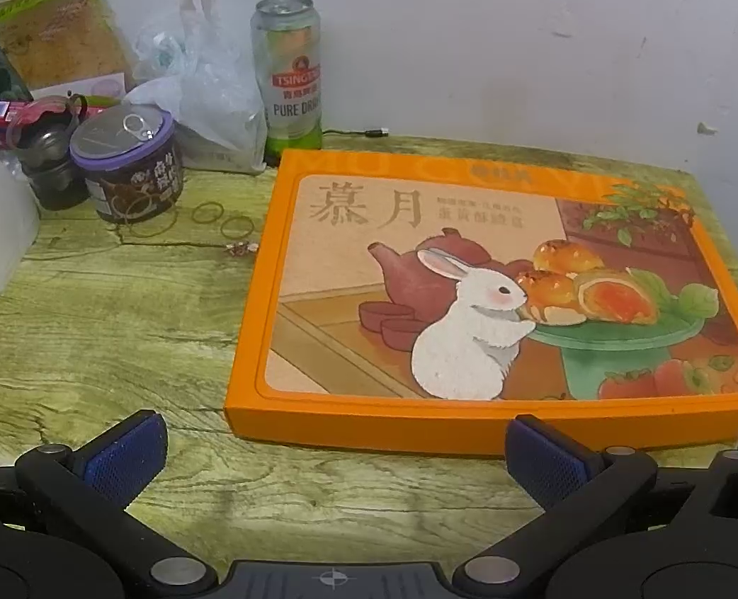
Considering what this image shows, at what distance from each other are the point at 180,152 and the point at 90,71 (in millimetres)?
176

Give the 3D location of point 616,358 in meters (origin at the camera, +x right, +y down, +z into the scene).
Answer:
(0.167, 0.040, 0.329)

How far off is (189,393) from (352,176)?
217mm

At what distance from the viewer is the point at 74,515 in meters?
0.07

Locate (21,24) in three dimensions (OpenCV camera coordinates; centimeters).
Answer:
(-39.0, -31.4, 44.6)

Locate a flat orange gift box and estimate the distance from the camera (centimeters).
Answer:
[491,288], 36.7 centimeters

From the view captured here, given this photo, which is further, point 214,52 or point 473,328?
point 214,52

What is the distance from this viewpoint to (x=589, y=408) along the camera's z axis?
304 mm

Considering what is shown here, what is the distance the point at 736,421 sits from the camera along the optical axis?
1.020 feet

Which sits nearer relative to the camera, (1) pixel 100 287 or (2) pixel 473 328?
(2) pixel 473 328

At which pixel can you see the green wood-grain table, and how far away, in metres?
[2, 345], 0.377 metres

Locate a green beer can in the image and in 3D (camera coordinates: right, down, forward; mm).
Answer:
[287, 79], at (-75, -208, 467)

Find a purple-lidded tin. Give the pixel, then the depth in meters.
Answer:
(127, 164), 0.427 meters

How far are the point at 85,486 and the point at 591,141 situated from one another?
62.5 cm

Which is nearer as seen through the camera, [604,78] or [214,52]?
[214,52]

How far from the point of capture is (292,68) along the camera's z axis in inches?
18.08

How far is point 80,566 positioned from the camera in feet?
0.18

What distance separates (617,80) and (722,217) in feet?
0.96

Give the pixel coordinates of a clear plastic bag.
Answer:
(200, 76)

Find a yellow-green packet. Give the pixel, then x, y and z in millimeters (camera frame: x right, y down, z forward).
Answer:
[59,30], at (-344, -304, 465)

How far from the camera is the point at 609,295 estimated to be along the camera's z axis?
0.37m

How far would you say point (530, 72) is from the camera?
51.4cm

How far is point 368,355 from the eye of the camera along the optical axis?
32.6 centimetres
